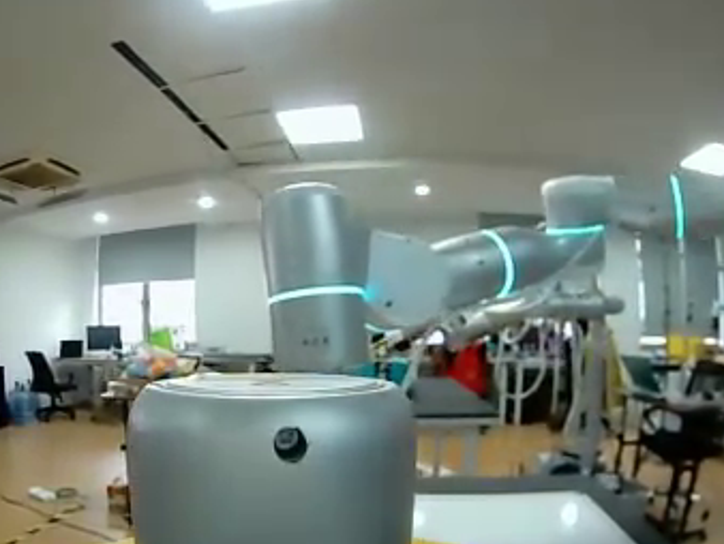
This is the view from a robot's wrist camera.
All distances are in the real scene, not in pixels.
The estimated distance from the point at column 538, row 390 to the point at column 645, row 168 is two hundred sixty-one centimetres.
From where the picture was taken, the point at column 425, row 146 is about three hundred eighty-eight centimetres away.
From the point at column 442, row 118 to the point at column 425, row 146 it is fifty-four centimetres.
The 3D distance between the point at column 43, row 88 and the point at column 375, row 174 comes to two hundred ninety-seven centimetres.
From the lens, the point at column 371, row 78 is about two hundred seventy-six centimetres away.
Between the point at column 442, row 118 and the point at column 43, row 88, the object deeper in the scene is the point at column 442, row 118.
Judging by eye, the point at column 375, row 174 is four hundred thirty-one centimetres from the camera.
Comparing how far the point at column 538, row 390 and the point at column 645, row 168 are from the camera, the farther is the point at column 538, row 390.
